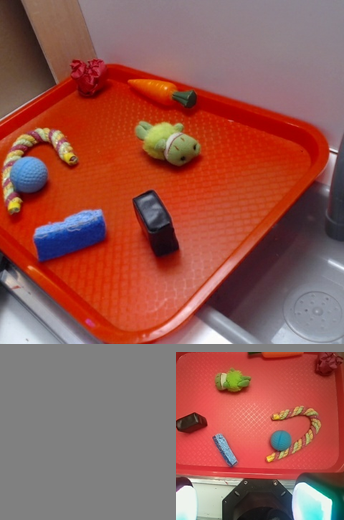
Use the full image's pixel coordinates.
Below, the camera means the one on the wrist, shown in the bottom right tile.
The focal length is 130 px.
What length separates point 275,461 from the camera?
0.962 feet

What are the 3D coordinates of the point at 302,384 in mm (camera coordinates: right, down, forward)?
(98, -118, 316)

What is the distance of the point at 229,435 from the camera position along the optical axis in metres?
0.288

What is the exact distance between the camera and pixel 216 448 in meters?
0.282

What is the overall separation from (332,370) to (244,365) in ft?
0.664

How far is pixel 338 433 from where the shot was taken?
314mm

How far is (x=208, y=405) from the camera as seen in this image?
289 mm

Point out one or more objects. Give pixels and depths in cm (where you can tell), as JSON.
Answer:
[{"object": "curved rope toy", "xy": [309, 436]}, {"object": "black box", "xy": [191, 422], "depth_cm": 23.9}, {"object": "red tray", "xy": [255, 466], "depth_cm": 28.8}, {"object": "blue ball", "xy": [281, 440], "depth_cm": 27.0}, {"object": "green plush", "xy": [233, 381], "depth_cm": 26.5}, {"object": "blue sponge", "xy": [225, 450], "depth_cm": 25.7}]

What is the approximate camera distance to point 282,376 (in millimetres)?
313

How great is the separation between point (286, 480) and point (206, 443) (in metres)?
0.193

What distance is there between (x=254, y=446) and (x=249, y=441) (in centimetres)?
1.5

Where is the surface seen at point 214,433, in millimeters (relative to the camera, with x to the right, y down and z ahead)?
(-100, -6, 285)

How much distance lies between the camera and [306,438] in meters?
0.291

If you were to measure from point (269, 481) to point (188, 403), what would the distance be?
0.815 feet

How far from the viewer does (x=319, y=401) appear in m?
0.317
